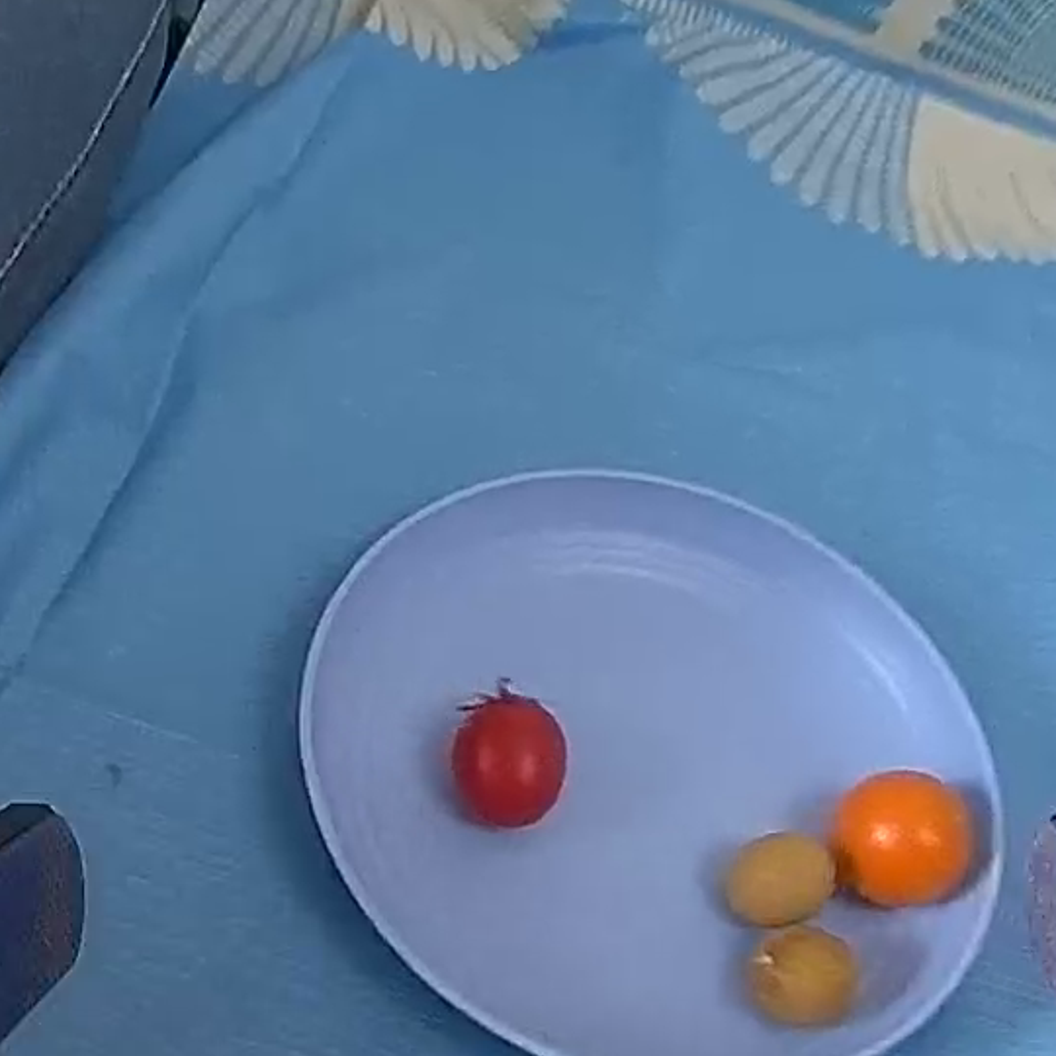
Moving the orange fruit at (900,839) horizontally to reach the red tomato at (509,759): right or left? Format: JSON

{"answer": "left"}

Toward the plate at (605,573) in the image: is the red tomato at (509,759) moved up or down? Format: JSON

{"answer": "up"}

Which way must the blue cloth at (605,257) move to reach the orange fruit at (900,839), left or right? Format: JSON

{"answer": "right"}

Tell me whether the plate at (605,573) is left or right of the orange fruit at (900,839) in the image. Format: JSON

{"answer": "left"}

